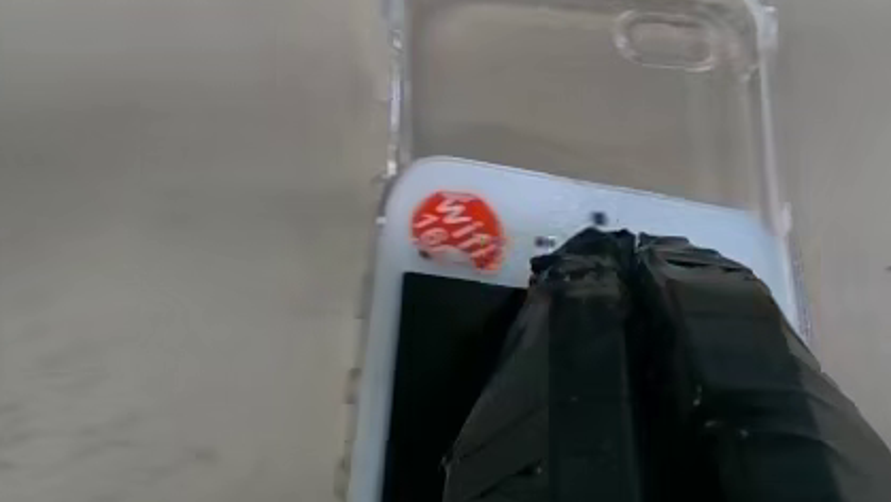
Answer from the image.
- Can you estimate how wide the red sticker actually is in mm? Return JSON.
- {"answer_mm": 11}
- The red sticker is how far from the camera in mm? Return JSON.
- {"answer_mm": 100}
